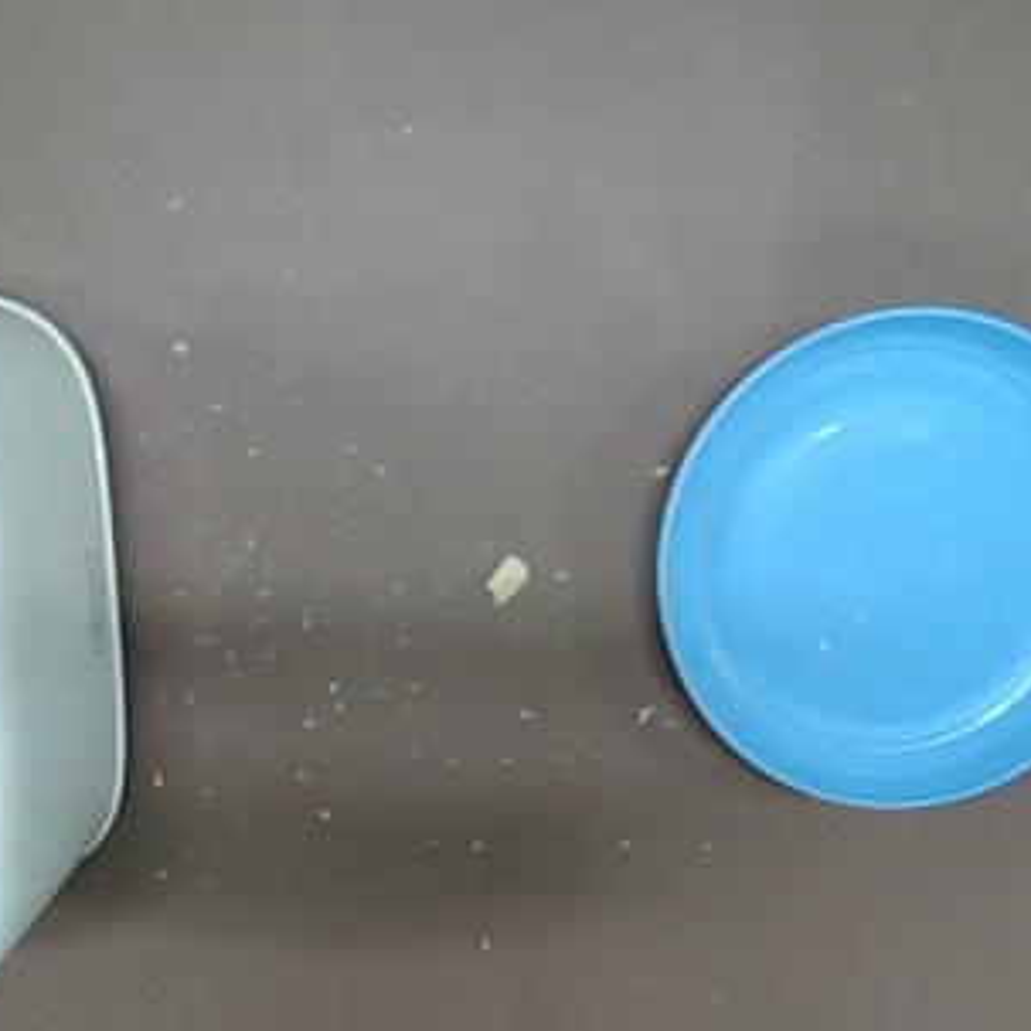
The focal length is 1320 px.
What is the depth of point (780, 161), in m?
0.510
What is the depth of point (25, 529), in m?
0.406
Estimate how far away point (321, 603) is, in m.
0.534
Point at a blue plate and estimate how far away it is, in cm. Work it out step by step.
Location: (910, 518)
Endpoints: (906, 311), (906, 804)
Span in pixels = 804 - 311 = 493 px
Actual span ≈ 19.7 cm
Depth = focal length × actual span / span in pixels = 1320 × 19.7 / 493 = 52.7 cm
